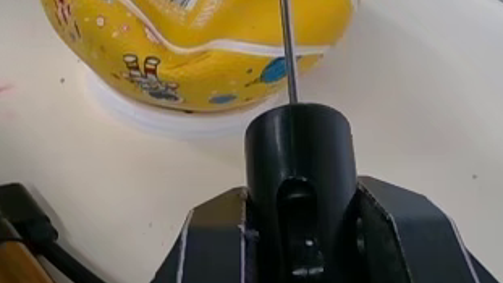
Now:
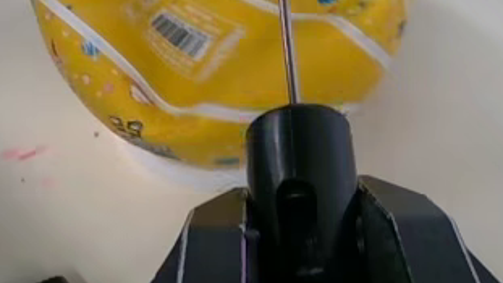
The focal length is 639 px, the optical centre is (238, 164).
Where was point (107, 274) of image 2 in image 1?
[64, 193]
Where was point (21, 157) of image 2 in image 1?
out of view
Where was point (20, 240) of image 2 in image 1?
out of view
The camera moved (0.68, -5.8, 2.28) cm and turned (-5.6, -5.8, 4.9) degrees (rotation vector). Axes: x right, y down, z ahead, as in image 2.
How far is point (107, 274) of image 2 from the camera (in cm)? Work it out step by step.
Match in image 1: (64, 193)
Lens distortion: small
Without the rotation = (64, 193) rotated by (5.6, 5.8, -4.9) degrees = (132, 142)
Disparity in y = 142 - 274 = -132 px
Pixels from centre = 142 - 164 = -22 px
Depth = (focal length * move down - pixels from centre * move ahead) / disparity = (639 * (-5.8) - (-22) * 2.28) / (-132) = (-3706.2 - (-50.16)) / (-132) = -3656.04 / (-132) = 27.7 cm
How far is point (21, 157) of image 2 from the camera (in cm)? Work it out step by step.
Match in image 1: out of view, so can't triangulate
Depth ~ 31.7 cm
